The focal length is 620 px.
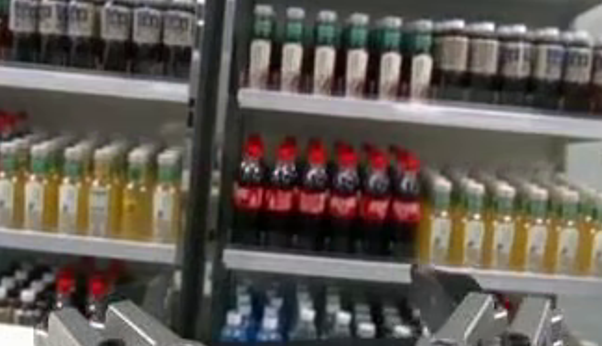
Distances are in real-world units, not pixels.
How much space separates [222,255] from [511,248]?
2.102ft

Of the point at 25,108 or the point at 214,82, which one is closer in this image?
the point at 214,82

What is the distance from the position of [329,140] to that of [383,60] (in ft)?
1.021

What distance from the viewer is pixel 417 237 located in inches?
55.36

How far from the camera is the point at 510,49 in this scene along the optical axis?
1.393 meters

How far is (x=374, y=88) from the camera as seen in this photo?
1416mm

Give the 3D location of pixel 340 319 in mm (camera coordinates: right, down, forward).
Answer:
(87, 321, 1375)

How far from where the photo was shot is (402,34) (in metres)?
1.400

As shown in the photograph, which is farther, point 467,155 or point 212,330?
point 467,155

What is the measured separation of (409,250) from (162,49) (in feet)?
2.371

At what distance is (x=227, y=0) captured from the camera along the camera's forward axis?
1.252 m

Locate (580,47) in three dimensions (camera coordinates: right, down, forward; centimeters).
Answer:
(62.7, -28.2, 139.3)

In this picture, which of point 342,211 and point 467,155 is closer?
point 342,211

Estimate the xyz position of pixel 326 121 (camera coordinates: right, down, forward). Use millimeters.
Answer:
(64, -135, 1625)

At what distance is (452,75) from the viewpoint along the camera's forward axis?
1402 millimetres

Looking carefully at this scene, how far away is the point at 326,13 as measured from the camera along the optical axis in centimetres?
139.6

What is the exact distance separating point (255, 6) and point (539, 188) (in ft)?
2.607

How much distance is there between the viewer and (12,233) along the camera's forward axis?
1322mm

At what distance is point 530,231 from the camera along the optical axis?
54.27 inches

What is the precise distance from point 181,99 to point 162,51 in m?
0.129

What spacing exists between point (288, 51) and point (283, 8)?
0.510 ft
